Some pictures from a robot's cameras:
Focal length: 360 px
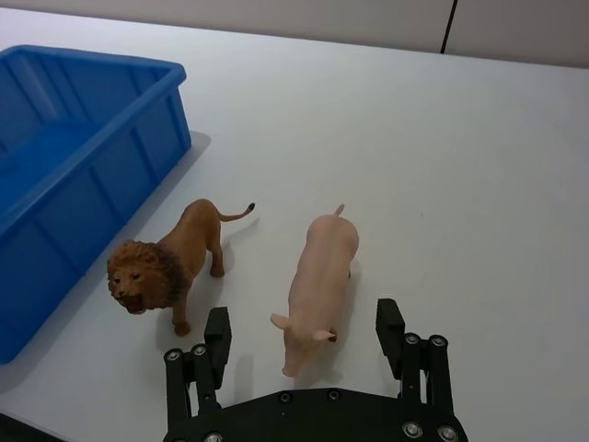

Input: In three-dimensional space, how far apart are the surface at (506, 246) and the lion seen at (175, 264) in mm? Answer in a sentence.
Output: A string stretched from the surface at (506, 246) to the lion seen at (175, 264) would measure 218 millimetres.
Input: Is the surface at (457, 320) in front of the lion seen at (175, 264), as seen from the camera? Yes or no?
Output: No
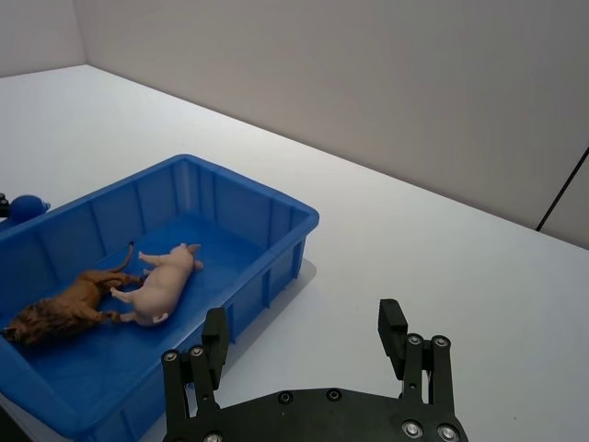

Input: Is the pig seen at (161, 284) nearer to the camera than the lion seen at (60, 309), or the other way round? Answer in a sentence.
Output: Comparing the lion seen at (60, 309) and the pig seen at (161, 284), the smaller distance from the camera belongs to the lion.
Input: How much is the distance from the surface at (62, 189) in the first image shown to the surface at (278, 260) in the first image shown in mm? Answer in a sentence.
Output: The surface at (62, 189) in the first image shown and the surface at (278, 260) in the first image shown sit about 136 millimetres from each other.
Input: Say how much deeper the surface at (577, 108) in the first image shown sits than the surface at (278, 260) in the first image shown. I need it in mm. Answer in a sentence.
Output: The extra depth of the surface at (577, 108) in the first image shown over the surface at (278, 260) in the first image shown is 104 millimetres.
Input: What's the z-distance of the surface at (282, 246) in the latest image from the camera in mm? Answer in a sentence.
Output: The surface at (282, 246) in the latest image has a depth from the camera of 295 millimetres.
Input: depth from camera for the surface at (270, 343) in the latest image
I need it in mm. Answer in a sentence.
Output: From the lens, the surface at (270, 343) in the latest image is about 302 millimetres away.
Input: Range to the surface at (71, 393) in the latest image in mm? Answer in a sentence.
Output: The depth of the surface at (71, 393) in the latest image is 253 millimetres.
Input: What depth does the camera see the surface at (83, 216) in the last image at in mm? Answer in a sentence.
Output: The surface at (83, 216) in the last image lies at roughly 315 millimetres from the camera.
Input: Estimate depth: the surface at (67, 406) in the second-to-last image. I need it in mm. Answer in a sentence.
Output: The picture puts the surface at (67, 406) in the second-to-last image at a depth of 187 millimetres.
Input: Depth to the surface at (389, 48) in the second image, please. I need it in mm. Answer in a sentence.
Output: The distance from the camera to the surface at (389, 48) in the second image is 481 millimetres.
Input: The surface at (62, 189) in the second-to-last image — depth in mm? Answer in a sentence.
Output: From the lens, the surface at (62, 189) in the second-to-last image is about 205 millimetres away.
